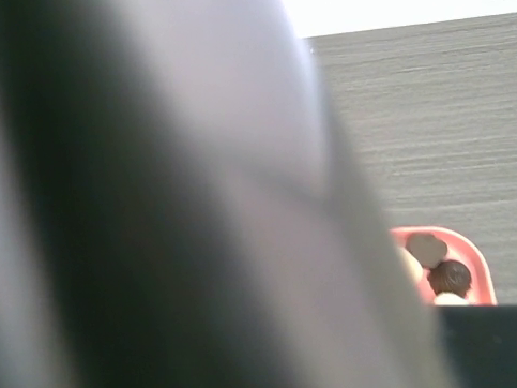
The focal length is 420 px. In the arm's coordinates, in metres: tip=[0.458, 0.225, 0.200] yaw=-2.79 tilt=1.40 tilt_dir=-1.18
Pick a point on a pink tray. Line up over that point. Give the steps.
Pink tray: at (461, 249)
Spot straight below the gripper: (288, 341)
Gap right in the image ≈ 0.129 m
Gap up in the image ≈ 0.059 m
Image right, in the arm's axes = (cos(yaw), sin(yaw)) = (cos(-2.79), sin(-2.79)) = (-0.939, -0.344)
Image up, in the arm's axes = (-sin(yaw), cos(yaw)) = (0.344, -0.939)
Move = gap right · image right + gap up · image up = 0.129 · (-0.939, -0.344) + 0.059 · (0.344, -0.939) = (-0.101, -0.100) m
Target = tip + move = (0.458, 0.225) + (-0.101, -0.100) = (0.357, 0.125) m
Length of the move = √((-0.101)² + (-0.100)²) = 0.142 m
Lined up before the move (within 0.02 m)? 0.142 ≥ 0.02, so no
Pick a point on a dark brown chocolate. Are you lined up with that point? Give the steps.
Dark brown chocolate: at (428, 249)
Spot straight below the gripper: (288, 341)
Gap right in the image ≈ 0.105 m
Gap up in the image ≈ 0.056 m
Image right, in the arm's axes = (cos(yaw), sin(yaw)) = (cos(-2.79), sin(-2.79)) = (-0.939, -0.344)
Image up, in the arm's axes = (-sin(yaw), cos(yaw)) = (0.344, -0.939)
Move = gap right · image right + gap up · image up = 0.105 · (-0.939, -0.344) + 0.056 · (0.344, -0.939) = (-0.079, -0.089) m
Target = tip + move = (0.458, 0.225) + (-0.079, -0.089) = (0.379, 0.136) m
Length of the move = √((-0.079)² + (-0.089)²) = 0.119 m
Lined up (within 0.02 m)? 0.119 ≥ 0.02, so no
